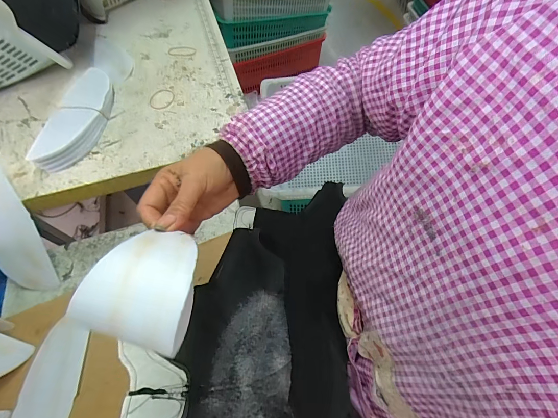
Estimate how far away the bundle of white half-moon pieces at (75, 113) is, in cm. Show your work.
Endpoints: (108, 75), (46, 171)
Real size ≈ 20.2 cm
Size in pixels = √((108 - 46)² + (171 - 75)²) = 114 px
Focal length ≈ 300 px
Distance = focal length · real size / size in pixels = 300 · 20.2 / 114 = 53.2 cm
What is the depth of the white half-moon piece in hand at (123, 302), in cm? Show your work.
Endpoints: (178, 231), (136, 345)
Real size ≈ 9.3 cm
Size in pixels = √((178 - 136)² + (345 - 231)²) = 121 px
Distance = focal length · real size / size in pixels = 300 · 9.3 / 121 = 23.1 cm
